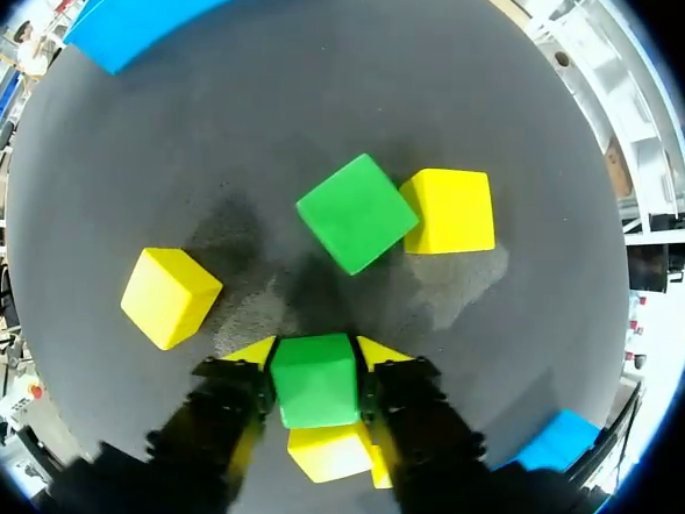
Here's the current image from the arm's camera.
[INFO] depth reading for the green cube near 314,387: 0.076 metres
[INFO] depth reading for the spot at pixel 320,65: 0.100 metres
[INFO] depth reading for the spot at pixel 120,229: 0.097 metres
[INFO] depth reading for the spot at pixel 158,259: 0.074 metres
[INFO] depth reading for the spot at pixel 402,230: 0.075 metres
